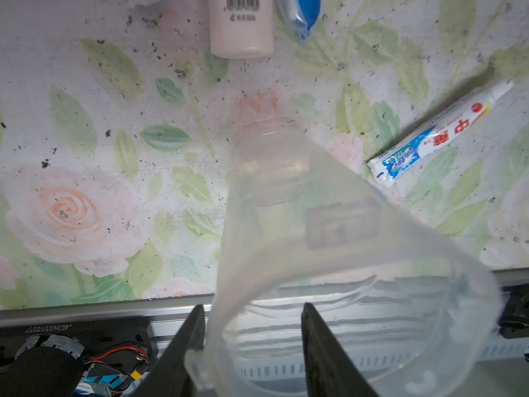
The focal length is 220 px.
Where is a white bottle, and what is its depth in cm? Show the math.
Pixel: (241, 20)
Edges: (210, 29), (272, 29)
Apparent size = 272 - 210 = 62 px
Actual size ≈ 3.7 cm
Depth = focal length × actual size / apparent size = 220 × 3.7 / 62 = 13.1 cm
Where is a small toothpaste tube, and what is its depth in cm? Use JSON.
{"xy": [446, 126], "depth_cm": 16.4}
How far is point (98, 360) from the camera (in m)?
0.222
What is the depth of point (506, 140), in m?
0.188
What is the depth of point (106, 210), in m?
0.190
